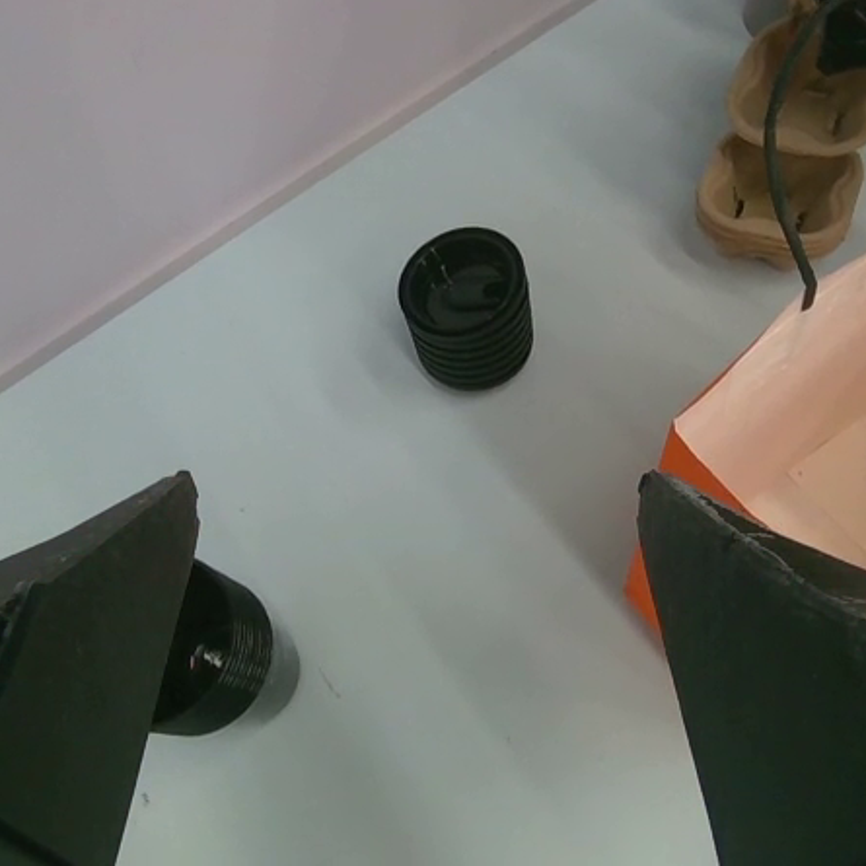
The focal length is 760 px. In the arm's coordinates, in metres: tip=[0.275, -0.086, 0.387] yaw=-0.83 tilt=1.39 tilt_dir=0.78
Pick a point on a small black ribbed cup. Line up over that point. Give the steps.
Small black ribbed cup: at (462, 283)
Spot straight below the gripper: (544, 721)
Gap right in the image ≈ -0.031 m
Gap up in the image ≈ 0.285 m
Image right, in the arm's axes = (cos(yaw), sin(yaw)) = (cos(-0.83), sin(-0.83)) = (0.675, -0.738)
Image up, in the arm's axes = (-sin(yaw), cos(yaw)) = (0.738, 0.675)
Move = gap right * image right + gap up * image up = -0.031 * (0.675, -0.738) + 0.285 * (0.738, 0.675) = (0.189, 0.215) m
Target = tip + move = (0.275, -0.086) + (0.189, 0.215) = (0.464, 0.129) m
Distance to move = sqrt(0.189^2 + 0.215^2) = 0.286 m
Lined up to begin with (within 0.02 m)? 0.286 >= 0.02, so no
